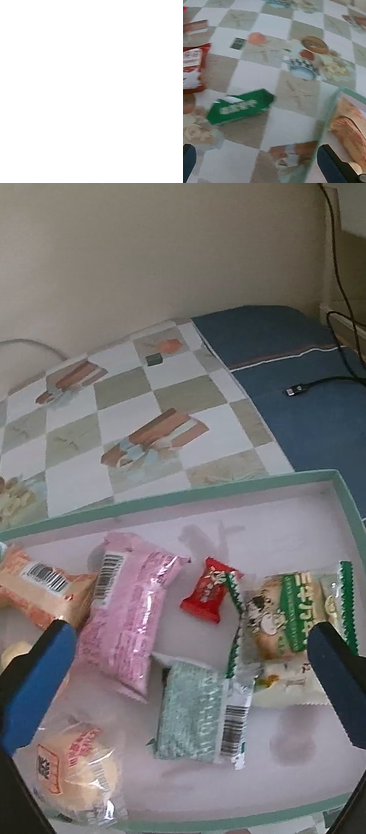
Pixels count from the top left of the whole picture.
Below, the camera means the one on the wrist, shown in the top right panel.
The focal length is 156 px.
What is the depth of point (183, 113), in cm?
20.8
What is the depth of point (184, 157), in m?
0.089
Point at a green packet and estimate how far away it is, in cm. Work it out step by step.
Location: (241, 107)
Edges: (206, 115), (274, 96)
Apparent span = sqrt((274 - 206)^2 + (115 - 96)^2) = 71 px
Physical span: about 7.9 cm
Distance from the camera = focal length * physical span / apparent span = 156 * 7.9 / 71 = 17.4 cm
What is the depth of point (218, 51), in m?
0.242
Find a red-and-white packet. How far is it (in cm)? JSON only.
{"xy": [190, 68], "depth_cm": 20.5}
